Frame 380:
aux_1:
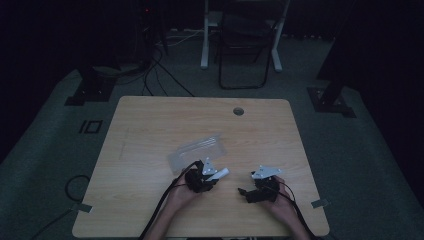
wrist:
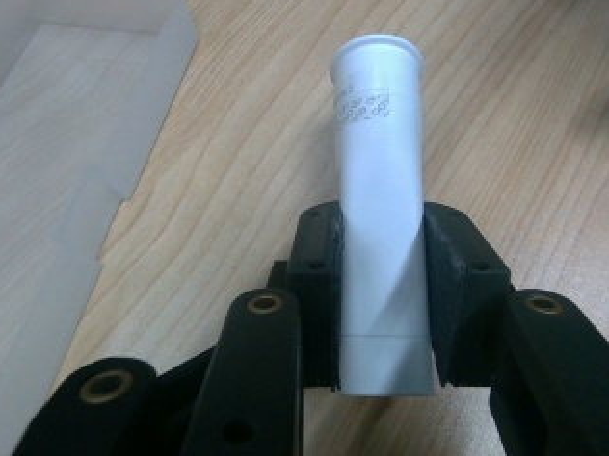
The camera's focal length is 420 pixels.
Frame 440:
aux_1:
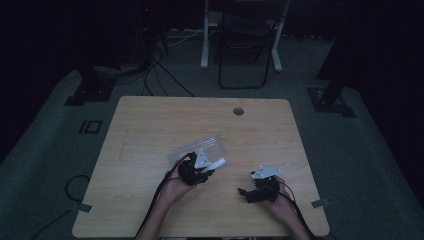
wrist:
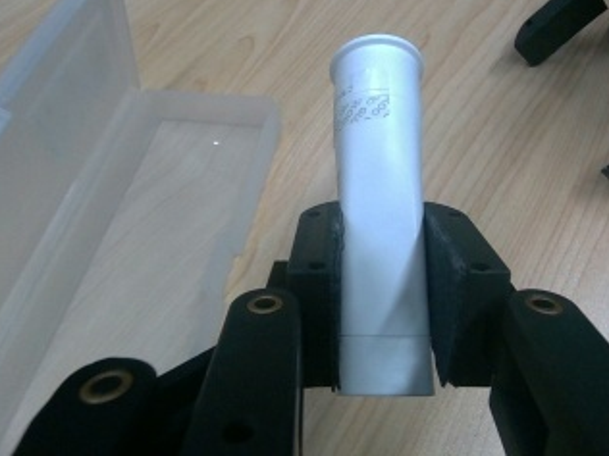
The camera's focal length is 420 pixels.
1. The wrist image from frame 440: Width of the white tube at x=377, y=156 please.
1.8 centimeters.
